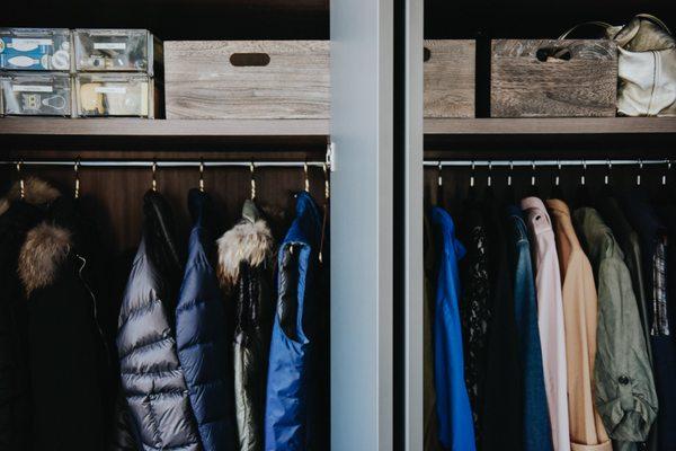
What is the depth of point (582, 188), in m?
1.331
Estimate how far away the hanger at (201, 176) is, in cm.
138.1
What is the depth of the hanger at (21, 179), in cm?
127.2
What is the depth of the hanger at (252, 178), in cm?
139.7
